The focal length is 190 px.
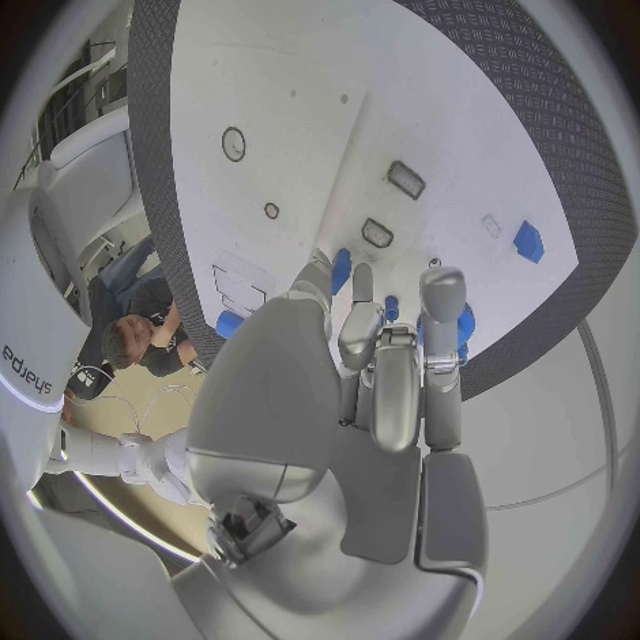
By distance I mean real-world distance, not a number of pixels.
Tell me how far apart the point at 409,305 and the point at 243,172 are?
0.175 meters

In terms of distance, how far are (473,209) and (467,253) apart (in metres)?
0.031

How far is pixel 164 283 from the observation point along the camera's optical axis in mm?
681

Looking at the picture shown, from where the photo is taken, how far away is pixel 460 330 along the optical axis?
0.471 feet

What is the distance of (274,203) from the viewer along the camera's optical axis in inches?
5.14

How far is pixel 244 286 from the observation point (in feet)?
0.605

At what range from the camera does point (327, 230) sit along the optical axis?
0.140 m

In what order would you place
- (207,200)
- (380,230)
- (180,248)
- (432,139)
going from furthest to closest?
1. (180,248)
2. (207,200)
3. (380,230)
4. (432,139)

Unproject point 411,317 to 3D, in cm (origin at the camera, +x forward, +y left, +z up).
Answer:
(17.5, -9.4, 0.2)

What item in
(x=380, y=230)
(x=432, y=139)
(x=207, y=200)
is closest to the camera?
(x=432, y=139)

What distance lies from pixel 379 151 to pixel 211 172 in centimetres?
13.6

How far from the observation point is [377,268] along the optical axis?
14.4 cm

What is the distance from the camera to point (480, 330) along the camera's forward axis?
6.11 inches

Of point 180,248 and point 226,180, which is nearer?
point 226,180

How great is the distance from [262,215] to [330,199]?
0.197 feet

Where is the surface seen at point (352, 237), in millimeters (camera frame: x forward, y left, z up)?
(133, -24, 50)

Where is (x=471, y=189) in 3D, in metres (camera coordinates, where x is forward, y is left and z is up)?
(0.087, -0.104, 0.071)

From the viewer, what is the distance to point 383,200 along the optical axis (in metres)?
0.109

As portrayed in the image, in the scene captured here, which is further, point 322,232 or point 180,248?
point 180,248

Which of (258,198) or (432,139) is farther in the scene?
(258,198)

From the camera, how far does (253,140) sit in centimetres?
10.1

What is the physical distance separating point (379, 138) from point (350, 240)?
6.3cm

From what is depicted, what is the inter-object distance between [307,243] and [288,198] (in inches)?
1.33
